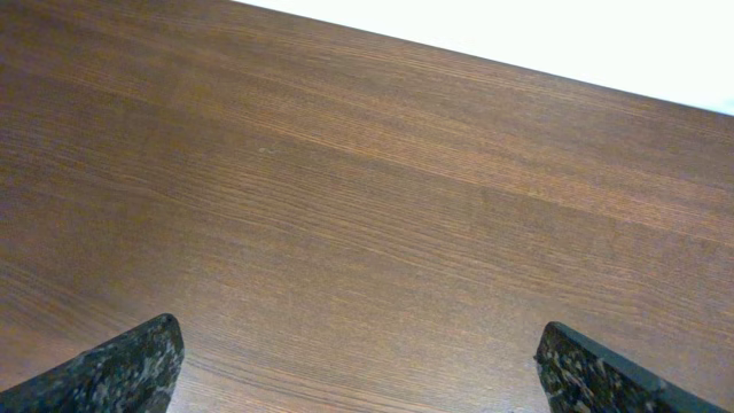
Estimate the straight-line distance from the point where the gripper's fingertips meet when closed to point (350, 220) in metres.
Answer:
0.32

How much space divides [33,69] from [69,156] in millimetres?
122

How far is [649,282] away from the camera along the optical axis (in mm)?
397

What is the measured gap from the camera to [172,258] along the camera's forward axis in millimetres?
407

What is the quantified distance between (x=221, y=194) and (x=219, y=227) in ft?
0.12

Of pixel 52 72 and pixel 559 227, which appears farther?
pixel 52 72

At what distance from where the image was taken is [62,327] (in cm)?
39.8

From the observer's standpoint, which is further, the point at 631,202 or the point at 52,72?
the point at 52,72

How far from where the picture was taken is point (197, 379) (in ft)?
1.27

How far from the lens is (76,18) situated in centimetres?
45.2

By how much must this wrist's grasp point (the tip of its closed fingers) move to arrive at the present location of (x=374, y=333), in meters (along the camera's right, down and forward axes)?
(0.008, 0.099, 0.298)

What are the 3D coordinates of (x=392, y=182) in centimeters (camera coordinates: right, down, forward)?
(2.8, -2.7, 41.6)

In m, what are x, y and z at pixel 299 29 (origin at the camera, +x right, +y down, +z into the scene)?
(-0.081, -0.214, 0.445)

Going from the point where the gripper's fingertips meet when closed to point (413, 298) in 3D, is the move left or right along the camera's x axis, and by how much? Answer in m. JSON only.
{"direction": "right", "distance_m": 0.050}

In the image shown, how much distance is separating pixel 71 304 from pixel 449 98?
1.568ft

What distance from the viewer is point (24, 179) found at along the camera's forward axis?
42.3 cm

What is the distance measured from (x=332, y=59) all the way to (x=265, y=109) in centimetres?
9.8

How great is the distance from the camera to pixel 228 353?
39.2cm

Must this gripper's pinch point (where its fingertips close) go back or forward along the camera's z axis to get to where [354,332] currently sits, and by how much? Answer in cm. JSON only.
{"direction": "forward", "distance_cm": 29.8}

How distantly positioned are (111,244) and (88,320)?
8.3 centimetres

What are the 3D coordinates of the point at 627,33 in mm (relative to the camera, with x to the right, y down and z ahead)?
(259, -173, 366)

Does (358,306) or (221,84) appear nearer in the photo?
(358,306)

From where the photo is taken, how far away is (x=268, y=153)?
0.42 m

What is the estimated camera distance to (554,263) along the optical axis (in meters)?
0.40

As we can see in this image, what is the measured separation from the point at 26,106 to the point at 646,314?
73.9 cm
